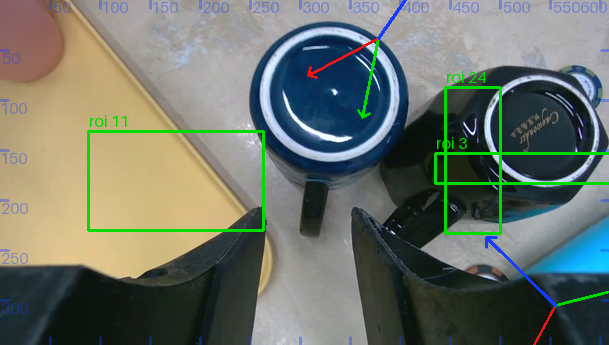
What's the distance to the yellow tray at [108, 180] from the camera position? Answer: Approximately 0.237 meters.
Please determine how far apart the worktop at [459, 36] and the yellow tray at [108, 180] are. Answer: Approximately 0.298 meters.
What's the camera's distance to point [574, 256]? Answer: Approximately 0.203 meters.
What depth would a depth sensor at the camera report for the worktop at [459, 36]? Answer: Approximately 0.247 meters.
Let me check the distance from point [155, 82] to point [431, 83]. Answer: Approximately 0.218 meters.
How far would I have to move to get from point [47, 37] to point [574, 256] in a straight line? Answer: Approximately 0.401 meters.
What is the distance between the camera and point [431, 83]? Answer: Approximately 0.243 meters.
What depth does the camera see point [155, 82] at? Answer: Approximately 0.246 meters.
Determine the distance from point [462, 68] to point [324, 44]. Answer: Approximately 0.143 meters.
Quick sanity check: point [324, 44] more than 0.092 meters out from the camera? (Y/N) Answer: Y.
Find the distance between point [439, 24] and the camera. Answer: Approximately 0.248 meters.
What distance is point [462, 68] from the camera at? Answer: Approximately 0.244 meters.
